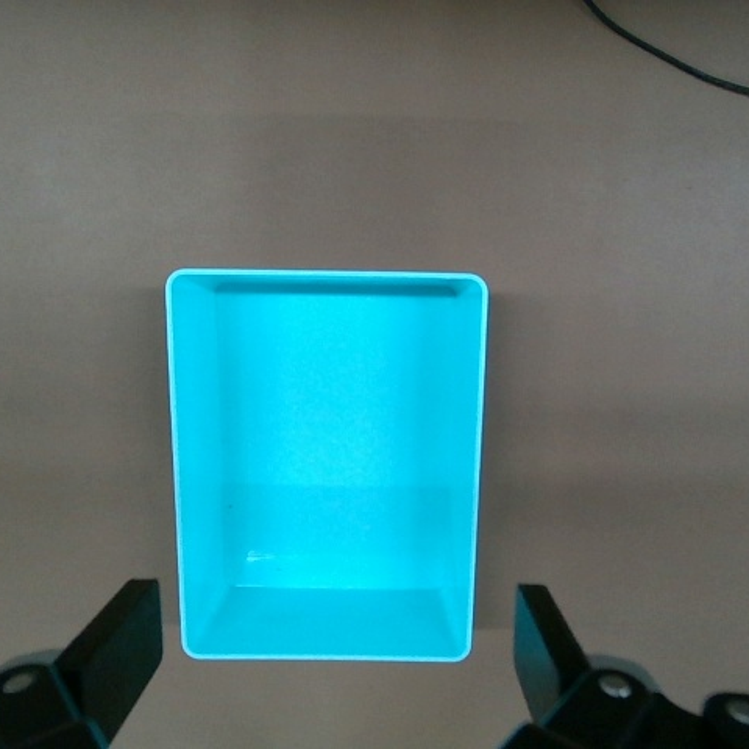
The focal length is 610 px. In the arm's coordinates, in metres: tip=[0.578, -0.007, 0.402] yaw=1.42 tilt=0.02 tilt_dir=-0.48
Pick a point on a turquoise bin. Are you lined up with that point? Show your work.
Turquoise bin: at (328, 386)
Spot straight below the gripper: (370, 381)
Offset right in the picture ≈ -0.039 m
Offset up in the picture ≈ -0.004 m
Picture right, in the arm's axes = (cos(yaw), sin(yaw)) = (cos(1.42), sin(1.42)) = (0.150, 0.989)
Picture up, in the arm's axes = (-sin(yaw), cos(yaw)) = (-0.989, 0.150)
Move = offset right × picture right + offset up × picture up = -0.039 × (0.150, 0.989) + (-0.004) × (-0.989, 0.150) = (-0.002, -0.039) m
Goal = tip + move = (0.578, -0.007) + (-0.002, -0.039) = (0.576, -0.046) m
Distance to move = √((-0.002)² + (-0.039)²) = 0.039 m
Lined up (within 0.02 m)? 0.039 ≥ 0.02, so no
